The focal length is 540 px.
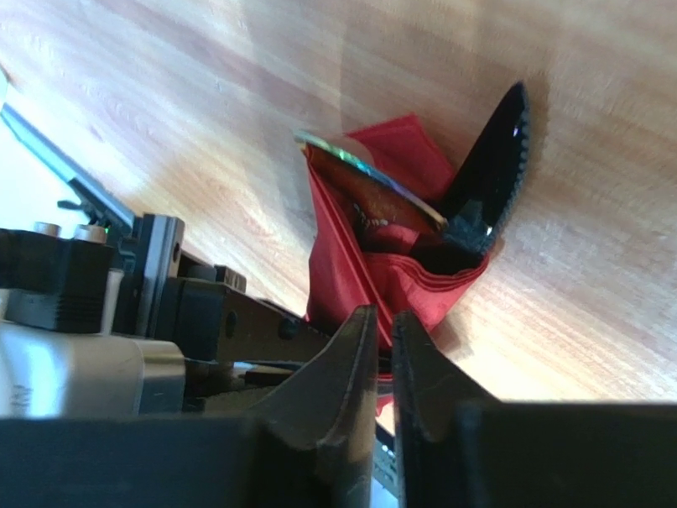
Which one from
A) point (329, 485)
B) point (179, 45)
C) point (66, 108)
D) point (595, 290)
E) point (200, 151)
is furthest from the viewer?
point (66, 108)

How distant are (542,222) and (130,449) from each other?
0.360ft

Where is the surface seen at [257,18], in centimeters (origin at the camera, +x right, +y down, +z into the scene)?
(-2.3, -6.7, 15.6)

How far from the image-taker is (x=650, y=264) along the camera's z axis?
0.11m

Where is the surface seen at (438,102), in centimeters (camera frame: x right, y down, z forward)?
(2.3, -3.5, 12.3)

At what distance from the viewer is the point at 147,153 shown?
1.134 ft

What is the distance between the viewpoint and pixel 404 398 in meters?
0.09

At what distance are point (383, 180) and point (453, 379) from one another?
0.217 feet

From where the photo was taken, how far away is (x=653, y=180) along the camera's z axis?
0.09 m

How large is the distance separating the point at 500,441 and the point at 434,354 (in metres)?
0.07

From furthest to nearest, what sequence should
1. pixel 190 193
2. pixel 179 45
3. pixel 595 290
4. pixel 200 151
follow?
pixel 190 193, pixel 200 151, pixel 179 45, pixel 595 290

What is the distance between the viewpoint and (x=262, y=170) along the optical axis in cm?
22.8

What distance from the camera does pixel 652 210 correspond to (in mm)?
98

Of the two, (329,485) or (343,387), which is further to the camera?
(343,387)

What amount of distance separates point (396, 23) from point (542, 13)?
0.119 ft

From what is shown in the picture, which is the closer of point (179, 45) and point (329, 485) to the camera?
point (329, 485)

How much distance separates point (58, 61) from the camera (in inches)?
13.98

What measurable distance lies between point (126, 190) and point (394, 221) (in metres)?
0.39

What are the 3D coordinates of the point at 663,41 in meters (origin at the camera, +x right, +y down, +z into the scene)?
(0.050, -0.032, 0.078)

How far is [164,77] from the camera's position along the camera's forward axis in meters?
0.24

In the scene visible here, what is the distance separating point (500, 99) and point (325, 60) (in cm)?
5.5

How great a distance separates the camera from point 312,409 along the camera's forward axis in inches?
3.05

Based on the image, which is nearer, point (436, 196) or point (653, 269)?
point (653, 269)
